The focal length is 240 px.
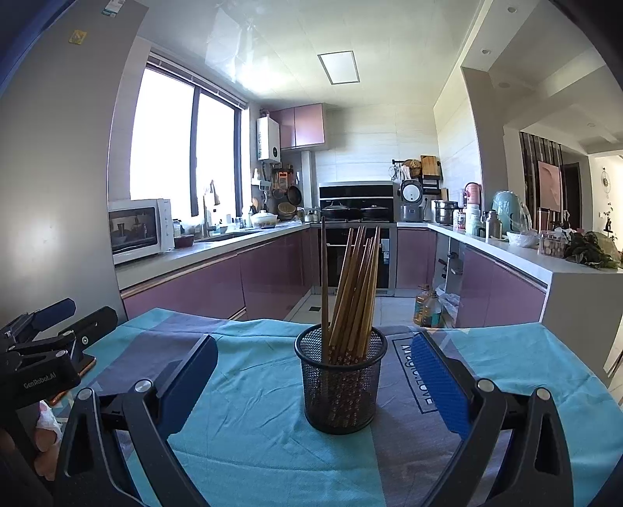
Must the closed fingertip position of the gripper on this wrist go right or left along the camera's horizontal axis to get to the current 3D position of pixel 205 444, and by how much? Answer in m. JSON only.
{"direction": "left", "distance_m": 0.114}

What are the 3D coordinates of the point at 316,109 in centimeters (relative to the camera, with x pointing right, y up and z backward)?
(4.6, 192.4, -239.6)

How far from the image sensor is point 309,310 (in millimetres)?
2255

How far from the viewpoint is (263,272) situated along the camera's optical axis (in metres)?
1.533

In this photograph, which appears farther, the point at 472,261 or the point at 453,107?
the point at 453,107

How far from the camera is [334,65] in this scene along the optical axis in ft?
5.038

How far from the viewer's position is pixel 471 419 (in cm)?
5.5

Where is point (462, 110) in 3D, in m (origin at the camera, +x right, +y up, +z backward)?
(1.282, 1.361, -1.405)

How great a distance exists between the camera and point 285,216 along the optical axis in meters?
2.838

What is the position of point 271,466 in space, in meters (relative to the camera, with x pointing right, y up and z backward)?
(-0.039, -0.183, -0.166)

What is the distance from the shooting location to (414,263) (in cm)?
230.3

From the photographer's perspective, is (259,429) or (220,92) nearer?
(259,429)

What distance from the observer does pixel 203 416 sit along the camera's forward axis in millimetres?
224

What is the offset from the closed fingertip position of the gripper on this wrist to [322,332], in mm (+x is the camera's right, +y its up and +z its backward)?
(9, -28, -115)

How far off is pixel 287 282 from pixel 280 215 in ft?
3.792

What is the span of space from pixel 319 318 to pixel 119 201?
1768 mm

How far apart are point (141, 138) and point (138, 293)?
119.9 cm

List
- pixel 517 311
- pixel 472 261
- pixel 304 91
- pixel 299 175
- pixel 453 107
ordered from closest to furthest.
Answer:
pixel 517 311 < pixel 472 261 < pixel 453 107 < pixel 304 91 < pixel 299 175

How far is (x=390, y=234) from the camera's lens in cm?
228.6

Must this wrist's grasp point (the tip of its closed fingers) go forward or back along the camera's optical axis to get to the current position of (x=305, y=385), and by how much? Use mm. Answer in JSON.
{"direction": "forward", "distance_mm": 88}

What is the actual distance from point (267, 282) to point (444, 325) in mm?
1353

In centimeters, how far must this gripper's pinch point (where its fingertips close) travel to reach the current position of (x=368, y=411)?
14.8

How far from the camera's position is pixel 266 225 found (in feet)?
6.999

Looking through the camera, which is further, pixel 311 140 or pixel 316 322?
pixel 311 140

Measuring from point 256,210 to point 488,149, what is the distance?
2211mm

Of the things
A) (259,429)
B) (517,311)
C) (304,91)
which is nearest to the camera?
(259,429)

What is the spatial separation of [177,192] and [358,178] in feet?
6.751
